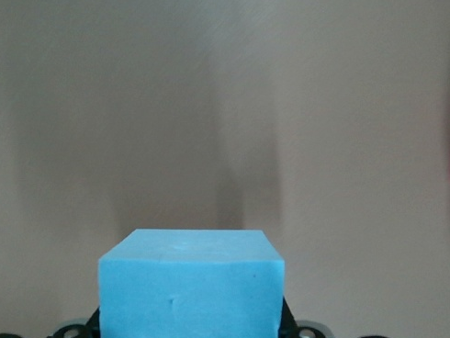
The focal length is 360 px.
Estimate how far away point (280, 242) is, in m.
0.20
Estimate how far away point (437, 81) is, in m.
0.20
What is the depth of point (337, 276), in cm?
20.7
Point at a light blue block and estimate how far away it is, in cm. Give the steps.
Pixel: (191, 298)
Endpoints: (100, 312), (280, 312)
Size in the image = 280 - 100 = 180 px
True size ≈ 5.5 cm
Distance from the camera = focal length · true size / size in the image = 360 · 5.5 / 180 = 11.0 cm
